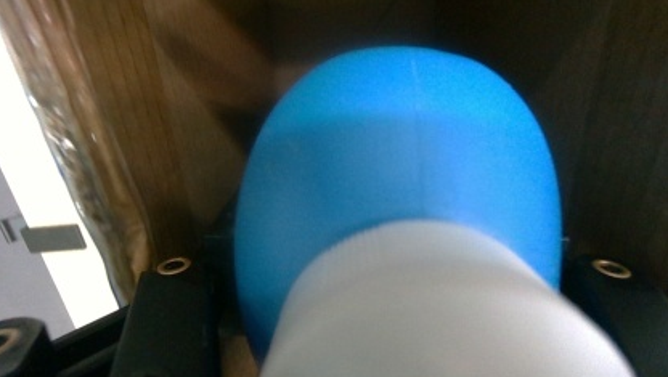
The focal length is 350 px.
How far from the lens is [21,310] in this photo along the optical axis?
0.290 metres

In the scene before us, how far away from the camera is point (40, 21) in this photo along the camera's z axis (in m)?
0.043

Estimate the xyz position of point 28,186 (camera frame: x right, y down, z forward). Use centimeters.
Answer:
(-21.0, -0.1, 23.8)

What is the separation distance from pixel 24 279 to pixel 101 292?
2.61 inches

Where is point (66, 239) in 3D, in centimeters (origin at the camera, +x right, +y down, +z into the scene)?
(-19.6, 3.8, 25.3)

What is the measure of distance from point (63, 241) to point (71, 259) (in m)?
0.016

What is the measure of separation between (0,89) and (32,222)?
3.68 inches

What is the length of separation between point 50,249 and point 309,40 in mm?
244

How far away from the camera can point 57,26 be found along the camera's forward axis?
1.75 inches

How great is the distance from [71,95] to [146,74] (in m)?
0.019

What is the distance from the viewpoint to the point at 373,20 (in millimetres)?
185

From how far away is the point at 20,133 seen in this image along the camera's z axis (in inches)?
8.79

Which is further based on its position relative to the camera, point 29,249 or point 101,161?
point 29,249

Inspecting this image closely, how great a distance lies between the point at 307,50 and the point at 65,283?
0.850ft

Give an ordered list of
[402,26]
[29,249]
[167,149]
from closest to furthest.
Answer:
[167,149]
[402,26]
[29,249]

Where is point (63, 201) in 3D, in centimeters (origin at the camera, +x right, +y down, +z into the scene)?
(-18.9, 0.9, 24.2)

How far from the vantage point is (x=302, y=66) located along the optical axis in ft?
0.637

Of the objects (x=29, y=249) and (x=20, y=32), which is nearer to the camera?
(x=20, y=32)

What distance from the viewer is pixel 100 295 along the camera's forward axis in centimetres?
27.2

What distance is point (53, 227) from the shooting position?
0.817 ft

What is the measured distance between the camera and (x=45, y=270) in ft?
0.889

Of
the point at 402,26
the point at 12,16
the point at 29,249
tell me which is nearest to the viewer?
the point at 12,16

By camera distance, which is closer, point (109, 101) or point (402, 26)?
point (109, 101)
